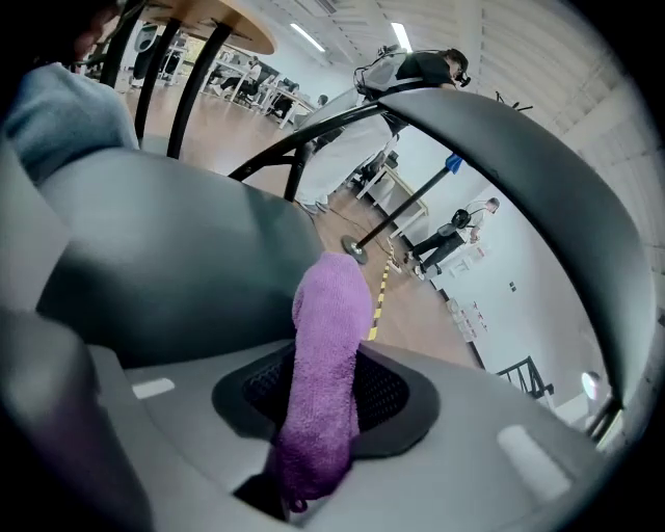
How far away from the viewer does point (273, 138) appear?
1.914 meters

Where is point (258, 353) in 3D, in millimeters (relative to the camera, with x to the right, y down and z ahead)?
(-37, 47, 71)

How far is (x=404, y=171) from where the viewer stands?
2761 mm

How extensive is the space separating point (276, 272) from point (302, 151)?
195 mm

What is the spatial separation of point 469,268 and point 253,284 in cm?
354.2

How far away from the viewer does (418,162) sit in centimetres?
257.2

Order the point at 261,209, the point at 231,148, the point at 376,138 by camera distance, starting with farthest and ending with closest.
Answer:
the point at 231,148 > the point at 376,138 > the point at 261,209

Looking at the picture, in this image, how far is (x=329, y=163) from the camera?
96.0cm

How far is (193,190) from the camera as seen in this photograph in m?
0.131

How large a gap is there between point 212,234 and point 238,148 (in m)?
1.655

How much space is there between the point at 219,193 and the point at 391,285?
4.740 ft

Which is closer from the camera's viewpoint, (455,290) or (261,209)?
(261,209)

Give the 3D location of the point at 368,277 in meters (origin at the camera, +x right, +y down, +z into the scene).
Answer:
(0.292, 0.114, 1.179)

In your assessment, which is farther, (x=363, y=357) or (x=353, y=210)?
(x=353, y=210)

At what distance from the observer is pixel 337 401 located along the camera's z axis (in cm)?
6.9

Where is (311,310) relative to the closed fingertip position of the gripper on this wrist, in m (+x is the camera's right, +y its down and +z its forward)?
(-0.005, -0.024, -0.014)

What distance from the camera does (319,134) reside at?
197 millimetres

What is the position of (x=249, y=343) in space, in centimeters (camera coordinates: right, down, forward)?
(-5.8, 5.8, 9.9)

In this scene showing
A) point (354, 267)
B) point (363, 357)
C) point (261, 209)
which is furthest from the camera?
point (261, 209)

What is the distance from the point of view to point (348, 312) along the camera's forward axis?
0.308 feet

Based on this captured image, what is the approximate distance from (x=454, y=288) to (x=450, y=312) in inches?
18.92

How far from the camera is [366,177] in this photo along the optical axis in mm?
2809

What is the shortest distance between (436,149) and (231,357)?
3.829 m

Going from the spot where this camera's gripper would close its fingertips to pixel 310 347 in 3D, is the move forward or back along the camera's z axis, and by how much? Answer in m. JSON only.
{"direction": "back", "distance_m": 0.026}

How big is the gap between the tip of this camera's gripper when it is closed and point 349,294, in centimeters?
3.9

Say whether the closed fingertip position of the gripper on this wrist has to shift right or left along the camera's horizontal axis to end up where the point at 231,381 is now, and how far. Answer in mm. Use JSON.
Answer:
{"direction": "left", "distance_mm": 32}

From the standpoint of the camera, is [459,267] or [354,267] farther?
[459,267]
